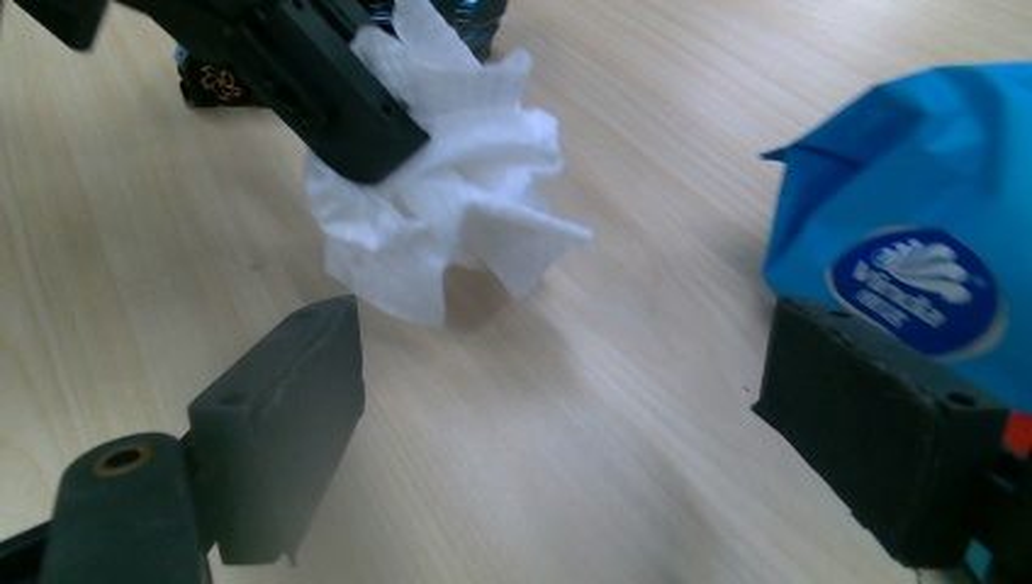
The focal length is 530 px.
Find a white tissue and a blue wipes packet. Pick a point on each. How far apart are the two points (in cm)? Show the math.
White tissue: at (456, 212), depth ≈ 12.2 cm
Blue wipes packet: at (901, 246), depth ≈ 11.7 cm
Difference across the image ≈ 10.0 cm
Depth difference = 12.2 - 11.7 = 0.5 cm
Total distance = sqrt(difference across the image^2 + depth difference^2) = sqrt(10.0^2 + 0.5^2) = 10.0 cm
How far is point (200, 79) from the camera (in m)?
0.221
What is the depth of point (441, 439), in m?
0.141
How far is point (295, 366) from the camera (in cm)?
6.3
